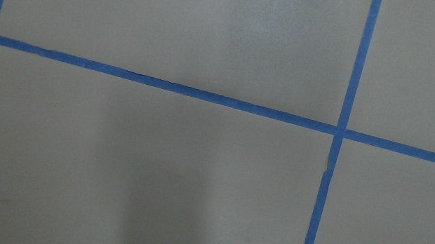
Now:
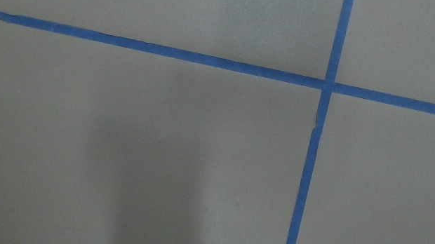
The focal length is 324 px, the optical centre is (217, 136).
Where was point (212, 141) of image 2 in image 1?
[227, 178]
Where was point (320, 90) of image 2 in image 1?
[332, 136]
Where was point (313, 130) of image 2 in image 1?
[324, 172]
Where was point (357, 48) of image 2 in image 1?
[368, 98]
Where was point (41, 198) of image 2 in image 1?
[61, 223]
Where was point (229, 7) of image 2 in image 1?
[250, 54]
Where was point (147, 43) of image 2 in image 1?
[172, 83]
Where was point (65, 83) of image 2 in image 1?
[92, 115]
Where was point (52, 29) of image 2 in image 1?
[83, 65]
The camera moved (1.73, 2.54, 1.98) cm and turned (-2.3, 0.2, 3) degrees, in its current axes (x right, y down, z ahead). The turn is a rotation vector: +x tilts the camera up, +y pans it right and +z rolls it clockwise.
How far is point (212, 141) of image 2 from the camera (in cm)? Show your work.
Same point in image 1: (227, 178)
Lens distortion: small
Corrected for the turn = (227, 178) rotated by (2.3, -0.2, -3) degrees = (228, 164)
Parallax in y = 164 − 141 = 23 px
Pixels from centre = 164 − 136 = 28 px
Depth = (focal length × move down − pixels from centre × move ahead) ÷ parallax = (324 × 2.54 − 28 × 1.98) ÷ 23 = (822.96 − 55.44) ÷ 23 = 767.52 ÷ 23 = 33.4 cm
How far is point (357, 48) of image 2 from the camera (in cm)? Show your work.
Same point in image 1: (368, 98)
Lens distortion: small
Corrected for the turn = (368, 98) rotated by (2.3, -0.2, -3) degrees = (365, 77)
Parallax in y = 77 − 48 = 29 px
Pixels from centre = 77 − 136 = -59 px
Depth = (focal length × move down − pixels from centre × move ahead) ÷ parallax = (324 × 2.54 − (-59) × 1.98) ÷ 29 = (822.96 − (-116.82)) ÷ 29 = 939.78 ÷ 29 = 32.4 cm
